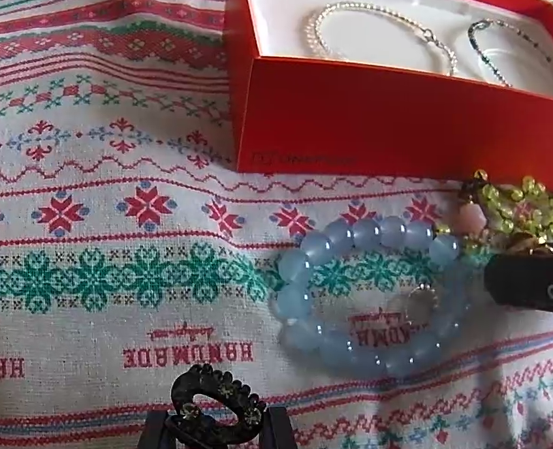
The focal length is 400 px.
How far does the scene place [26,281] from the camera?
133 millimetres

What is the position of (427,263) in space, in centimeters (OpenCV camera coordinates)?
(5.8, 1.4, 17.8)

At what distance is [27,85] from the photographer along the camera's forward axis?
0.570 ft

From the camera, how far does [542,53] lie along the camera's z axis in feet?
0.721

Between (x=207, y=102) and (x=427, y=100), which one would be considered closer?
(x=427, y=100)

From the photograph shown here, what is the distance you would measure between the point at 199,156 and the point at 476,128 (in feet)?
0.361

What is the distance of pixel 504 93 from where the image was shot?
160mm

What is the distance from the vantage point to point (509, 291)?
6.37 inches

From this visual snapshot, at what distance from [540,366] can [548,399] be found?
0.044 ft

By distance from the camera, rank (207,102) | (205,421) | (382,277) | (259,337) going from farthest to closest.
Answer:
(207,102) > (382,277) > (259,337) > (205,421)

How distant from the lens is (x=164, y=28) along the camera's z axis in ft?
0.702

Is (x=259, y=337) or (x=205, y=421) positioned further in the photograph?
(x=259, y=337)

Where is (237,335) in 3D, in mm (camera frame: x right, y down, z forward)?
(-12, 35, 148)

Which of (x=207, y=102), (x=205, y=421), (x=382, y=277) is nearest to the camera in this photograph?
(x=205, y=421)

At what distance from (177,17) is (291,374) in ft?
0.591

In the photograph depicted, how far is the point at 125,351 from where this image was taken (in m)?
0.137

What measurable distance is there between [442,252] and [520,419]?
0.071m

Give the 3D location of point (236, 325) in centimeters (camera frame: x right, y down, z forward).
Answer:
(-1.3, 3.2, 14.9)

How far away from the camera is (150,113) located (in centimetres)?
17.9

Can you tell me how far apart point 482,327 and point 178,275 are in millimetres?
111

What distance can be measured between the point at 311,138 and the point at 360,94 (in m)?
0.026

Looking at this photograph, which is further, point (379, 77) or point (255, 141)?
point (255, 141)

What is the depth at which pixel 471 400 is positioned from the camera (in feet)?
0.491
